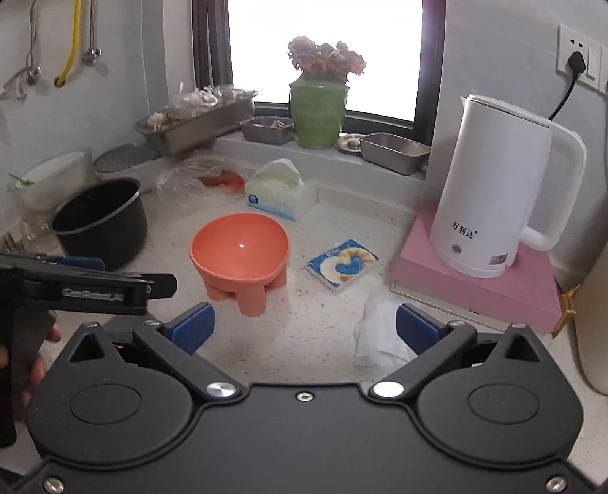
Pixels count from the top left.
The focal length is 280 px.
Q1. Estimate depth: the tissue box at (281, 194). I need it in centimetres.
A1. 54.4 cm

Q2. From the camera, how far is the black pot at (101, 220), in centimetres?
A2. 36.6 cm

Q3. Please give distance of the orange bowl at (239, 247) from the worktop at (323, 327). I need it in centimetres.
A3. 16.4 cm

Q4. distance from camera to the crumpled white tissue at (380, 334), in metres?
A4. 0.331 m

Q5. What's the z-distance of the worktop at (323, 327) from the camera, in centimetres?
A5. 36.0 cm

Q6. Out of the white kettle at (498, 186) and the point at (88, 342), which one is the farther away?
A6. the white kettle at (498, 186)

